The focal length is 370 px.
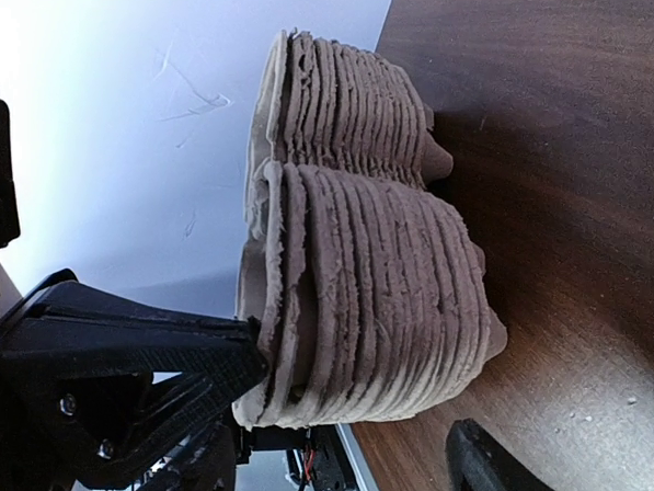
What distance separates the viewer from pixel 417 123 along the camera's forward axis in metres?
0.18

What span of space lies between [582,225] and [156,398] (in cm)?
18.2

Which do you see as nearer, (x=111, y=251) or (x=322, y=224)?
(x=322, y=224)

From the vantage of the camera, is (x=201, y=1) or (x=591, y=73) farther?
(x=201, y=1)

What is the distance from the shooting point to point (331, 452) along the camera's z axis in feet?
0.97

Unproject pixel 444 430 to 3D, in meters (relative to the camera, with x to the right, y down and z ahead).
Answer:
(0.069, 0.109, 0.193)

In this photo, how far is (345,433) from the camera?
294 millimetres

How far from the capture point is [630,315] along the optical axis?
108 mm

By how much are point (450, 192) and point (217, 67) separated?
29.1 cm

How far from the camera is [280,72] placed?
0.527 ft

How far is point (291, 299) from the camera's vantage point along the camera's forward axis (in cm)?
10.7

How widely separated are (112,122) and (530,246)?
0.41m

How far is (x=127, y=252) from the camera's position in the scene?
1.470 ft

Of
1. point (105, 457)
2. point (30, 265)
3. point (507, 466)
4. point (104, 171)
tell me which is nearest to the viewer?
point (507, 466)

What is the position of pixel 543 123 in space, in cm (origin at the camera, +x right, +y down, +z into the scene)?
(10.8, -6.1, 15.7)

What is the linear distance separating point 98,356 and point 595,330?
0.17 m

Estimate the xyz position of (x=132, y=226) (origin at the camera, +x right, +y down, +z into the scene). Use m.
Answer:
(-0.248, -0.024, 0.428)

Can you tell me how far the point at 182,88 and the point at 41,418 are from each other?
367 millimetres

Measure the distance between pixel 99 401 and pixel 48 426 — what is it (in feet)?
0.07

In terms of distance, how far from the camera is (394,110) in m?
0.18

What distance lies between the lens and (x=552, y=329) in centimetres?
14.2

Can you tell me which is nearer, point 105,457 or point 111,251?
point 105,457

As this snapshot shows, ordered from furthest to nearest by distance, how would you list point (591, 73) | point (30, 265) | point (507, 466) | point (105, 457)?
1. point (30, 265)
2. point (591, 73)
3. point (105, 457)
4. point (507, 466)
